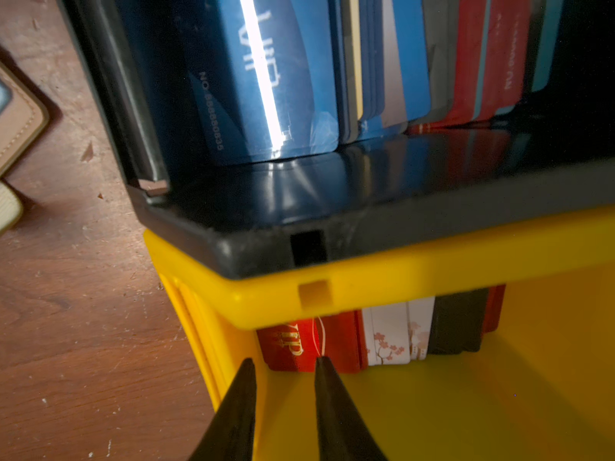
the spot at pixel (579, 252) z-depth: 5.8 cm.
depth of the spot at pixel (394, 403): 13.8 cm.
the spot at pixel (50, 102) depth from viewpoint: 9.8 cm.
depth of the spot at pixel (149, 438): 18.1 cm.
